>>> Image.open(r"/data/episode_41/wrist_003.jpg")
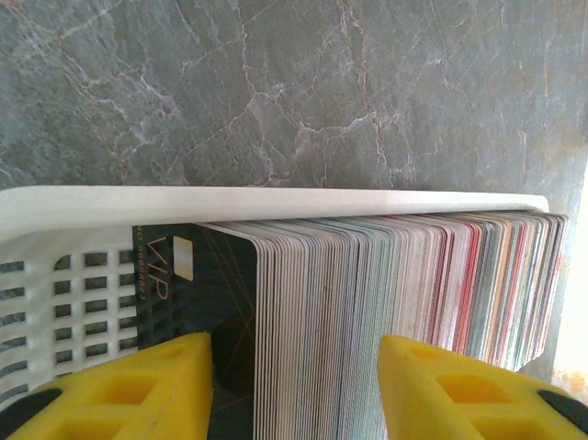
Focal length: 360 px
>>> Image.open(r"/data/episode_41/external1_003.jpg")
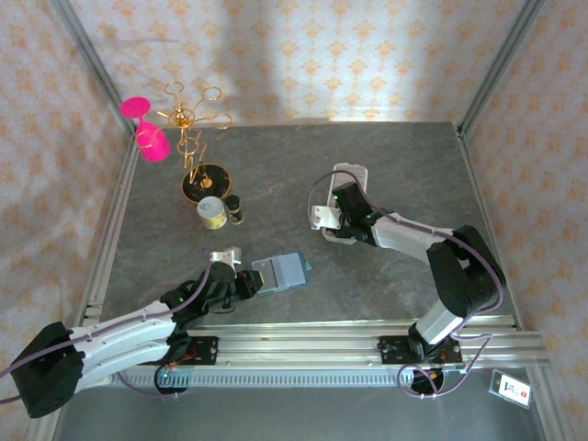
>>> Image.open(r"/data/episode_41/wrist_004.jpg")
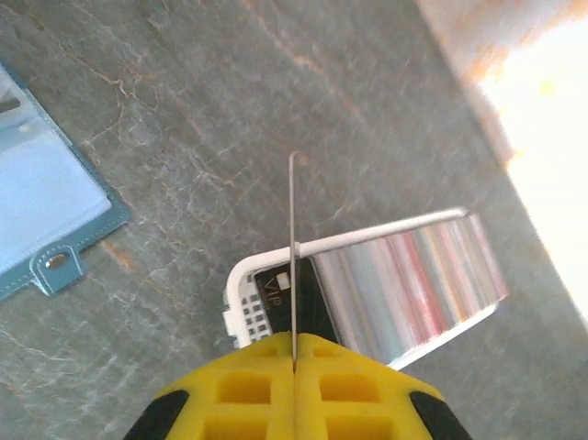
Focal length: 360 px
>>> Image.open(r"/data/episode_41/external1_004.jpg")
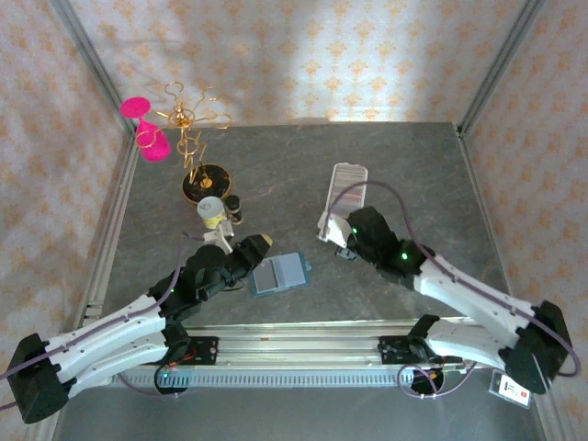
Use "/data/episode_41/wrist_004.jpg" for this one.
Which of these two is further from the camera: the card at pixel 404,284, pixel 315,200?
Pixel 315,200
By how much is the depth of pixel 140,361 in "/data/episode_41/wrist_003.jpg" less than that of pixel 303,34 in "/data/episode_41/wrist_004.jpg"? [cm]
29.9 centimetres
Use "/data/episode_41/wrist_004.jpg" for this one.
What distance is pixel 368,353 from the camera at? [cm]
23.5 centimetres
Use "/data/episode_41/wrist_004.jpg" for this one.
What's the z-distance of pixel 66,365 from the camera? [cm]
19.8 centimetres
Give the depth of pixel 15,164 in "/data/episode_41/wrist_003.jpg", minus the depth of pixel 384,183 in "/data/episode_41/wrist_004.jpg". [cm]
-28.2 centimetres
